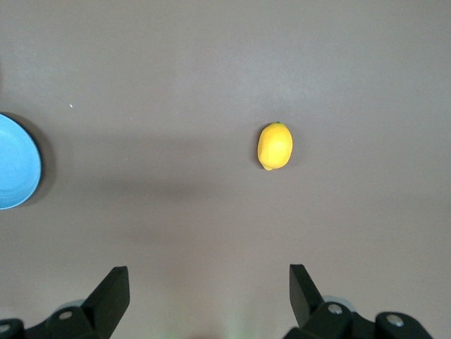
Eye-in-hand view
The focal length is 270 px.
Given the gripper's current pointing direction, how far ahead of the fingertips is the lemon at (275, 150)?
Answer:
33.9 centimeters
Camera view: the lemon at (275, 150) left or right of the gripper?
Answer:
right
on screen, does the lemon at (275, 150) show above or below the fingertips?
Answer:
above
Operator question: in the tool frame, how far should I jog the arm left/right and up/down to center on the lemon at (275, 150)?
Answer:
right 10.1 centimeters, up 5.8 centimeters
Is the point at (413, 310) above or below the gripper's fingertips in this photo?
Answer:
below
